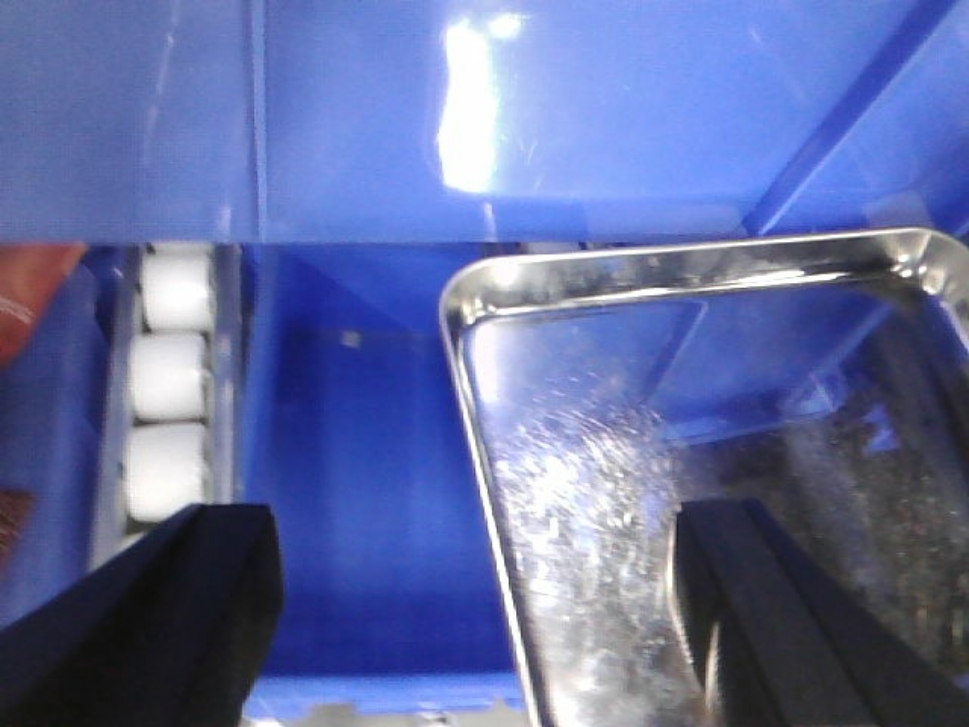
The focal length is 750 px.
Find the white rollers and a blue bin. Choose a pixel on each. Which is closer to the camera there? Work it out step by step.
White rollers: pixel (170, 377), depth ≈ 28.3 cm
Blue bin: pixel (364, 456), depth ≈ 81.1 cm
Comparison: 28.3 < 81.1
Answer: white rollers
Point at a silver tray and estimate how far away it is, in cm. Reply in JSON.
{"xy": [682, 264], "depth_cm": 31.6}
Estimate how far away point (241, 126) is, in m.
0.24
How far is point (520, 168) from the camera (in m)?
0.30
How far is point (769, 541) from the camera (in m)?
0.10
